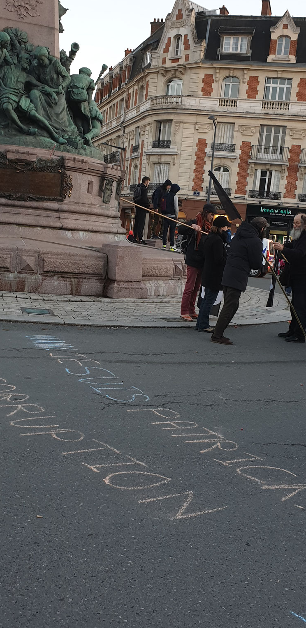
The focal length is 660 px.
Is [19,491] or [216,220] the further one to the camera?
[216,220]

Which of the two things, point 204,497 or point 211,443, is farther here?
point 211,443

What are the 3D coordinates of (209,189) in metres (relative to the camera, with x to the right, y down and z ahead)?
(3.83, -8.43, 45.48)

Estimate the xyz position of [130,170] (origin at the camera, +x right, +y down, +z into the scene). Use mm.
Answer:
(-2074, -13040, 60789)

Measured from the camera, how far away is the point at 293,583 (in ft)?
9.40

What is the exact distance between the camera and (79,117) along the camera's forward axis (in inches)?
655

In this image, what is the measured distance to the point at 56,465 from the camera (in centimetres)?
409

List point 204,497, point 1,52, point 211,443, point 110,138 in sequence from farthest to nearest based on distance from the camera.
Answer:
point 110,138, point 1,52, point 211,443, point 204,497

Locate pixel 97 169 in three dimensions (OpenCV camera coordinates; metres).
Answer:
(-1.26, -3.26, 15.18)

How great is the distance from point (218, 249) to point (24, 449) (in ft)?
20.0

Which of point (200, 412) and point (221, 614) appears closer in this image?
point (221, 614)

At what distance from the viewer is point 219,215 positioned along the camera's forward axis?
1003cm

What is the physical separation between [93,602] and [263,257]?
286 inches

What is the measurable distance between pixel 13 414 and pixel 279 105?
4924 centimetres

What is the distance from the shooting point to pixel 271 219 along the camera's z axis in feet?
166

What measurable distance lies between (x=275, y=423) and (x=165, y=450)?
1.33 meters

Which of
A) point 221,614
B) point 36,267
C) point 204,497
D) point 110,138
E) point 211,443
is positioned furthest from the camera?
point 110,138

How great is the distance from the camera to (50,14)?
16.0m

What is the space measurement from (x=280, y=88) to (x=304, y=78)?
1873 millimetres

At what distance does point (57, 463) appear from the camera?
163 inches

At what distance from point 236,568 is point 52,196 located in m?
12.2

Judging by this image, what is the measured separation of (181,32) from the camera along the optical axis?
53.3m

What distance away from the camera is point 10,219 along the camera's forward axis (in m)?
13.7
